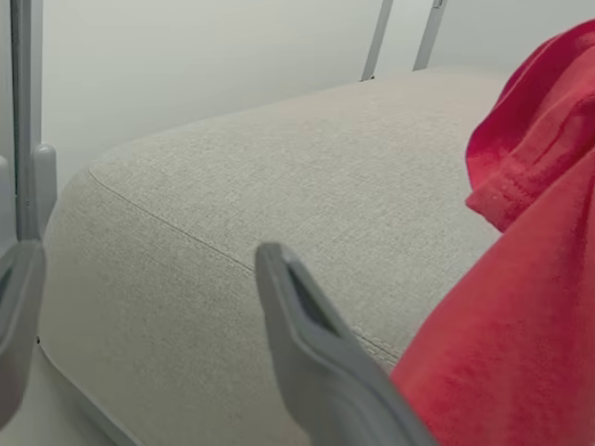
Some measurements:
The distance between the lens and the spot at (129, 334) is 45.1 centimeters.
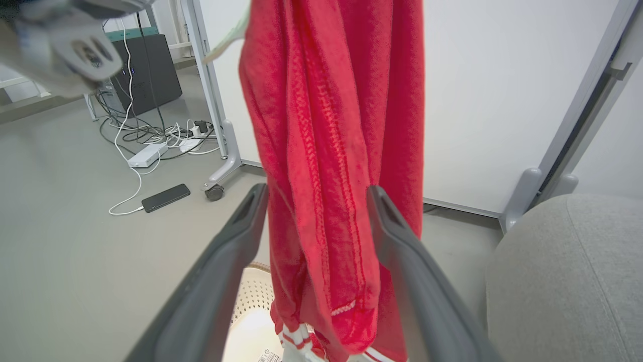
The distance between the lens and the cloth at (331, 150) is 10.9 centimeters.
